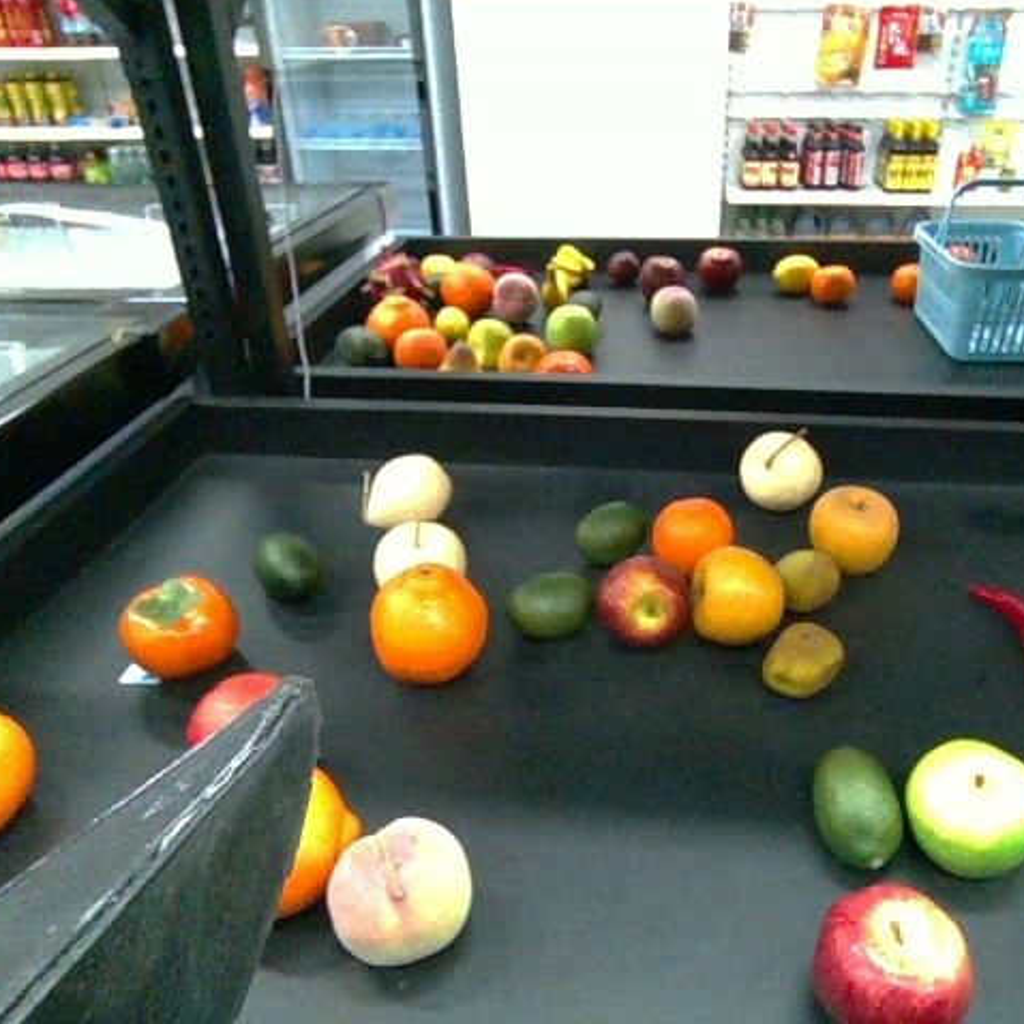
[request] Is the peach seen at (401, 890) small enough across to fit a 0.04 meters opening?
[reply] no
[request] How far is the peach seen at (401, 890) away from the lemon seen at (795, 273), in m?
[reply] 1.85
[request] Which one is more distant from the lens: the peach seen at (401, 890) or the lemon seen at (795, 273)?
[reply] lemon
